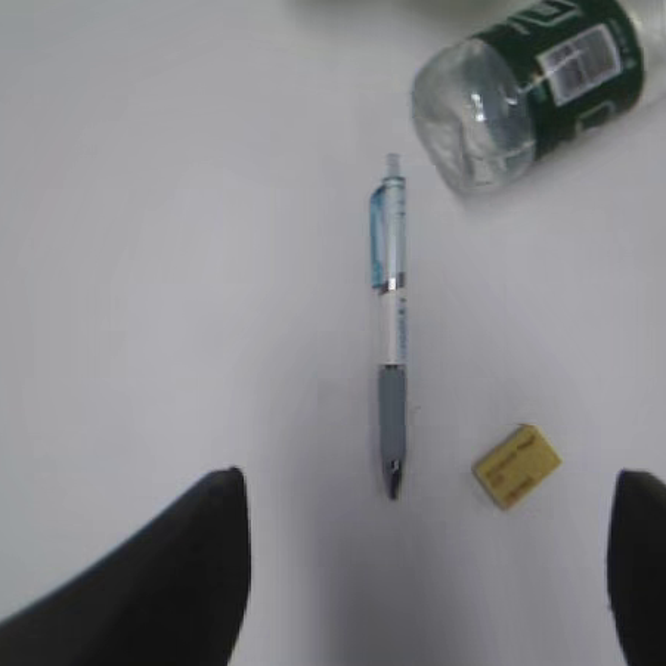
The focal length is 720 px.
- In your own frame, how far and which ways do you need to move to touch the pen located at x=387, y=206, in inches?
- left 0.6 in, up 0.3 in and forward 8.3 in
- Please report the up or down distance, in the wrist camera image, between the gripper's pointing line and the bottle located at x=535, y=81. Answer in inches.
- up 2.4 in
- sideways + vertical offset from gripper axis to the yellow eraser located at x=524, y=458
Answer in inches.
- right 1.7 in and down 3.5 in
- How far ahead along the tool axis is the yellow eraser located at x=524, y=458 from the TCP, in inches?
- 6.4 in
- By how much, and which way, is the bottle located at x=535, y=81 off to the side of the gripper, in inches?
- right 1.7 in
